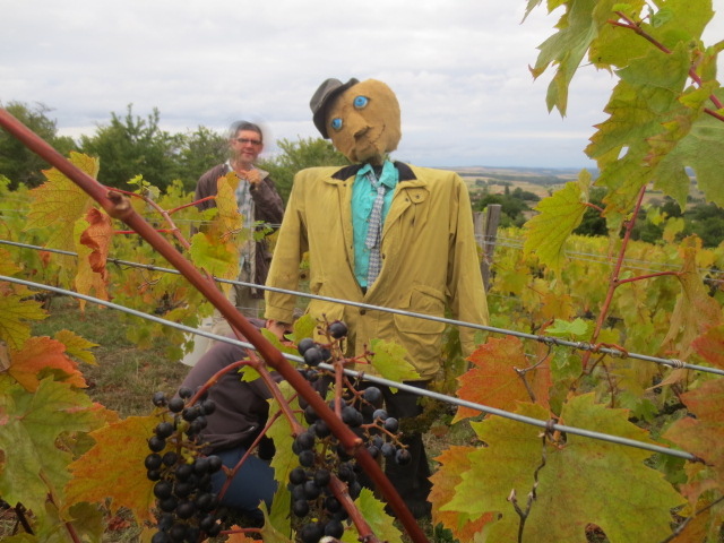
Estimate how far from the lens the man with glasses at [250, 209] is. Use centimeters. roughly 380.0 cm
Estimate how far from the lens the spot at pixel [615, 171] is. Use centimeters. roughly 158.6 cm
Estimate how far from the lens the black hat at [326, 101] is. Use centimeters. roughly 292.1 cm
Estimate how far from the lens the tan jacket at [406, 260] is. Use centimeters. roughly 281.6 cm
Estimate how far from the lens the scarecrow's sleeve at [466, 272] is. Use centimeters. roughly 284.4 cm
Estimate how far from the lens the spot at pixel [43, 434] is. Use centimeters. roughly 162.5 cm
